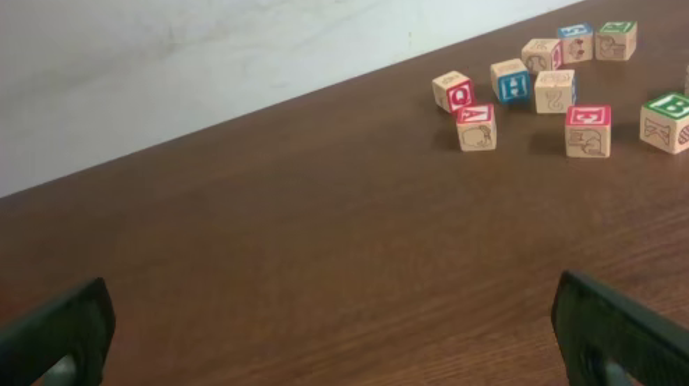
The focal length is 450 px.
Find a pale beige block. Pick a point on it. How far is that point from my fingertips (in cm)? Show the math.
Where the fingertips would meet: at (332, 299), depth ≈ 9.5 cm
Pale beige block: at (555, 84), depth ≈ 40.3 cm
Forward = object depth − fingertip depth = 40.3 − 9.5 = 30.8 cm
Right of the fingertips ≈ 19.7 cm
Down from the fingertips ≈ -8.3 cm
Distance = √(forward² + right² + down²) = √(30.8² + 19.7² + (-8.3)²) = 37.5 cm
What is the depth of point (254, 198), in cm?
45.3
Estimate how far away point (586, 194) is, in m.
0.327
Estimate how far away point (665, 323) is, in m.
0.070
